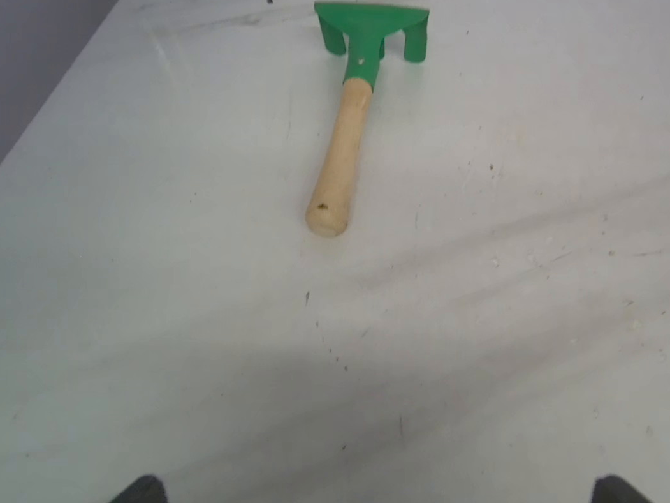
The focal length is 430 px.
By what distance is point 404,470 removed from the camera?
16.8 centimetres

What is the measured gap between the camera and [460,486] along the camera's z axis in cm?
16.2

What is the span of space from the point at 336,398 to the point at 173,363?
0.250 ft

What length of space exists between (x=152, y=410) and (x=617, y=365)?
204mm

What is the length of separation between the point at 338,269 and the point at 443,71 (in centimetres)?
16.3

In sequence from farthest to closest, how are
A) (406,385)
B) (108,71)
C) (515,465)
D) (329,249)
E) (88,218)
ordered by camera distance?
(108,71) > (88,218) > (329,249) > (406,385) > (515,465)

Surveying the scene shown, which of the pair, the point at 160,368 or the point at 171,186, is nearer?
the point at 160,368

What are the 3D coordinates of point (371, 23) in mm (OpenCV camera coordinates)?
(23, -128, 260)

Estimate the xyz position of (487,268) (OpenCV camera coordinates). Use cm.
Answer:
(7.8, 0.8, 21.0)

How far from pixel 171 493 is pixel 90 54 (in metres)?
0.299

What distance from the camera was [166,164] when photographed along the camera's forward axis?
0.892 ft

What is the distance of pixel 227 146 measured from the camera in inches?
10.82

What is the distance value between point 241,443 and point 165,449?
0.101 ft

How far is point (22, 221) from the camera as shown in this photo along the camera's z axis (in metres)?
0.259

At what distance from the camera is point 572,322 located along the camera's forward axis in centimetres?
19.0

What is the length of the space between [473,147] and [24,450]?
0.258 meters

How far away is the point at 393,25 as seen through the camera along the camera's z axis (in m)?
0.259

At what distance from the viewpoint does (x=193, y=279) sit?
0.227 m

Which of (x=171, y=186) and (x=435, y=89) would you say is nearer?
(x=171, y=186)

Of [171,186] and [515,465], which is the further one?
[171,186]

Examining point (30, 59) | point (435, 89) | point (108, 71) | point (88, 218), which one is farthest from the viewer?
point (30, 59)

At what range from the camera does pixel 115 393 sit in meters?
0.200

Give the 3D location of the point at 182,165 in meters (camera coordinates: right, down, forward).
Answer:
(-0.089, -0.048, 0.270)
